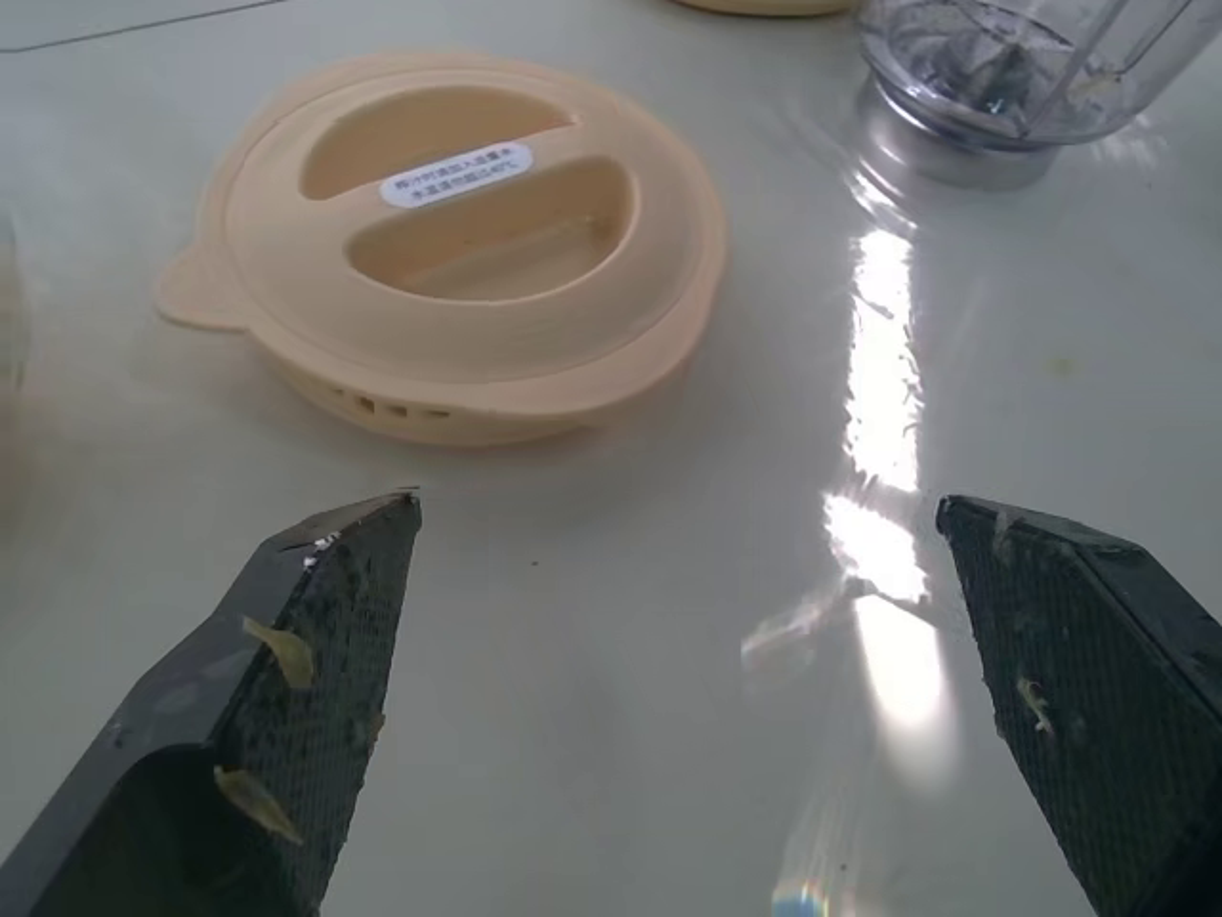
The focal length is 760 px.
Scanning the image from left to right, is the blender jar passed before the lid?
no

Measuring in pixels up from the bottom edge of the photo, is the blender jar at a lesser height than the lid?
no

Treated as a south-up map, would the blender jar lie to the north of the lid?
no

On a mirror-reversed display of this view, which side of the blender jar would the lid show up on, left or right?
right

